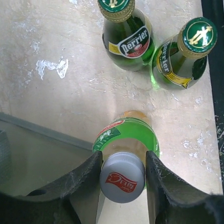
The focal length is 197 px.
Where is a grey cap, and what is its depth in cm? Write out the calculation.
Location: (121, 177)
Edges: (122, 152), (122, 203)
Size in the image = 203 - 152 = 51 px
Actual size ≈ 3.2 cm
Distance = focal length · actual size / size in the image = 197 · 3.2 / 51 = 12.4 cm
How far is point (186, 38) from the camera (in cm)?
14.2
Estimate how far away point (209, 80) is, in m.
0.324
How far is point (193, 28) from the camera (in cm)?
14.0
